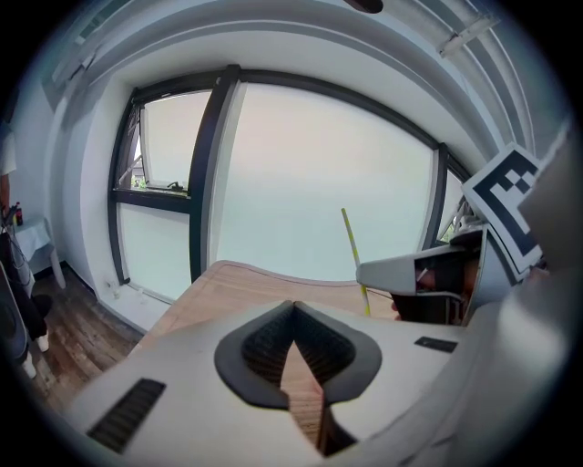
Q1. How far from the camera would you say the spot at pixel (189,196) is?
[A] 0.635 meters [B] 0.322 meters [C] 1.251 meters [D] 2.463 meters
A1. [A] 0.635 meters

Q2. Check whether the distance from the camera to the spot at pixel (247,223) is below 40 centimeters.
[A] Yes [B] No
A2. [B] No

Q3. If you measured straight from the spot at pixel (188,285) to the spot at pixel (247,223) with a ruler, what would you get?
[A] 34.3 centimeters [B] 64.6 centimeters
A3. [B] 64.6 centimeters

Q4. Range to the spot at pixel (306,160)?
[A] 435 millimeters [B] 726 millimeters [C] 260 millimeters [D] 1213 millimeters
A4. [B] 726 millimeters

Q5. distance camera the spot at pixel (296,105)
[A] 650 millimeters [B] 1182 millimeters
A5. [A] 650 millimeters

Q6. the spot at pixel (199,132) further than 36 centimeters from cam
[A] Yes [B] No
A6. [A] Yes

